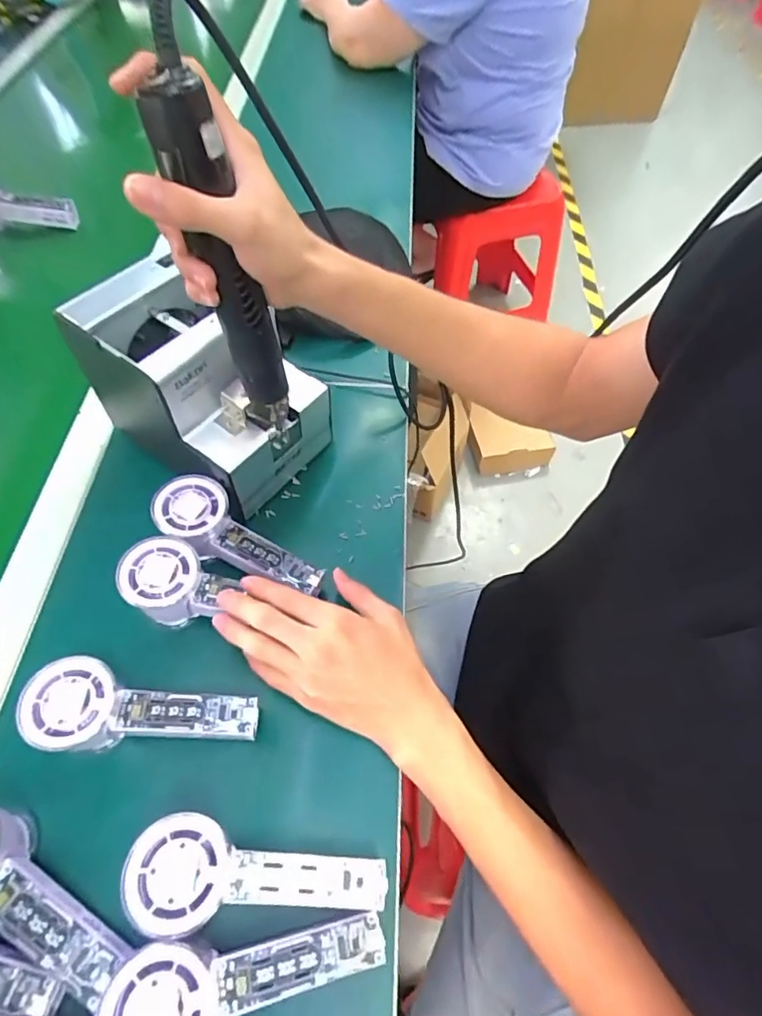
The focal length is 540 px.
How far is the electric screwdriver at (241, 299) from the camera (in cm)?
36.0
